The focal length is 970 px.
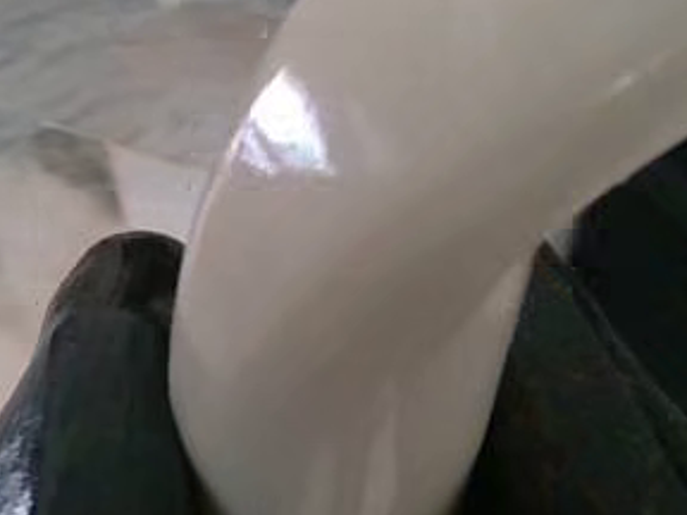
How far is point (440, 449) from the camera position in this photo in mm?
63

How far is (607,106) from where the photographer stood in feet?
0.232

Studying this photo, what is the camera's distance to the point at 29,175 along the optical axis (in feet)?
3.773

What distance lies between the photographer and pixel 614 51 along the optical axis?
0.068 m

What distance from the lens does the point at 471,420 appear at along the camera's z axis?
0.063 m

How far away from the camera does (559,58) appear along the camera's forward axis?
0.069 m

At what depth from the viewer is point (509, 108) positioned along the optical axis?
7.1 cm

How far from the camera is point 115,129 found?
119.3cm

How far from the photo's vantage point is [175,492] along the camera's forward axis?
6.0 cm

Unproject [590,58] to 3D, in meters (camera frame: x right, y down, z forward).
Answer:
(0.016, -0.013, 0.069)
